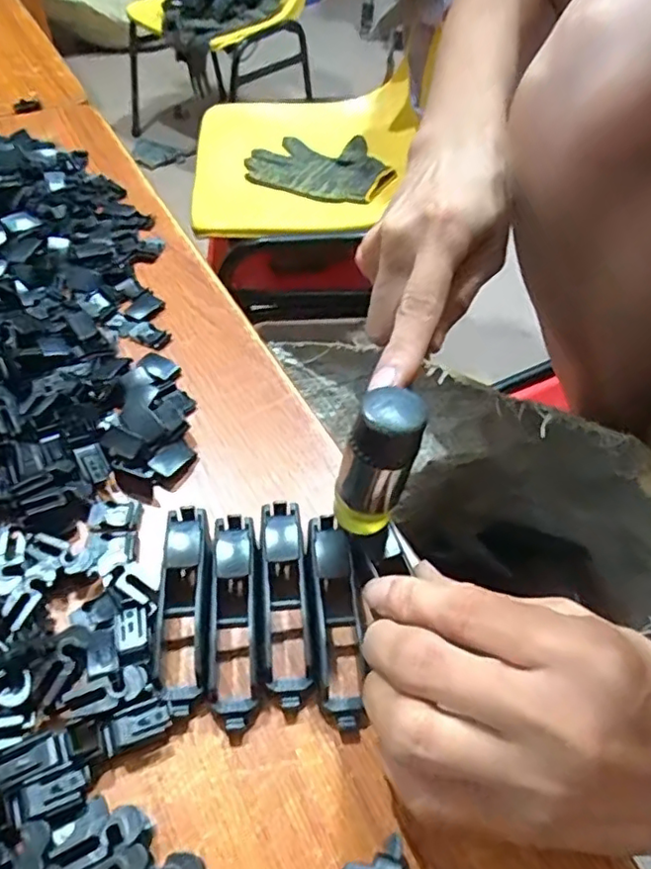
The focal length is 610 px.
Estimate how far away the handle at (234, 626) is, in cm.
21.6
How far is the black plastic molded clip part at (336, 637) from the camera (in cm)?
21.7
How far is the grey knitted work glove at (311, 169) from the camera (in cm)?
81.9
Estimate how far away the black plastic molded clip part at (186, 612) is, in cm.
21.9
